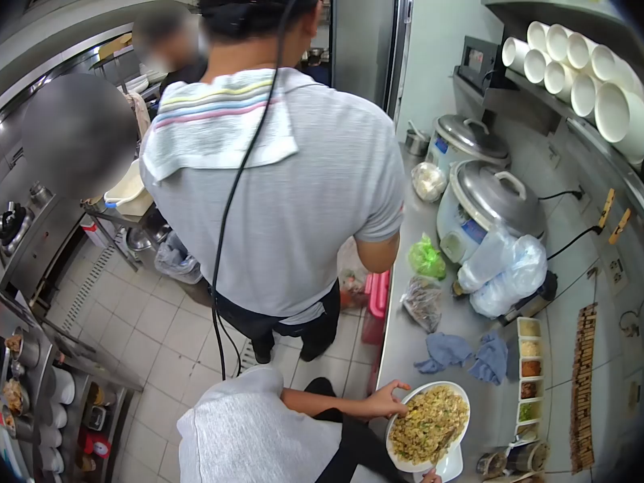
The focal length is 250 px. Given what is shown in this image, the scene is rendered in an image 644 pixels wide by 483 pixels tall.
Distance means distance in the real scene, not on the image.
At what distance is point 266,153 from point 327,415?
1.407 ft

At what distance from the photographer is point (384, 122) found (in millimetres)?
271

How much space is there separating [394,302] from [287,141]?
25.04 inches

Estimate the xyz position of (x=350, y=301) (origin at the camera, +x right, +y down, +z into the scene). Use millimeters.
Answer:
(174, 361, 1470)

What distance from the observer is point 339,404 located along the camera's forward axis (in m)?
0.389

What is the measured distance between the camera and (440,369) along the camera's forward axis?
581 millimetres

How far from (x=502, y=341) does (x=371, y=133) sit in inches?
31.26

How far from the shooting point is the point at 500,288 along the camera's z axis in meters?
0.599

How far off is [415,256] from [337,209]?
629 millimetres

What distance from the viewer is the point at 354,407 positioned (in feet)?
1.265

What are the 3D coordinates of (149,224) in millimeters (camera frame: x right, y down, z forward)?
(-902, -91, 1067)

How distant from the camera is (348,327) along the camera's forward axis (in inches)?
57.66

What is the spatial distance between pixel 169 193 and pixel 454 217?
0.801 meters

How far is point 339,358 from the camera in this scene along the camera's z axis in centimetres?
134.3

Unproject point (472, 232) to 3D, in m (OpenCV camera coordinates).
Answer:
(0.479, -0.029, 0.685)

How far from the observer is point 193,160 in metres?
0.257

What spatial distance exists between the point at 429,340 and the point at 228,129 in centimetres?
71.5

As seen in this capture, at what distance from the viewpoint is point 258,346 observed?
1155 millimetres
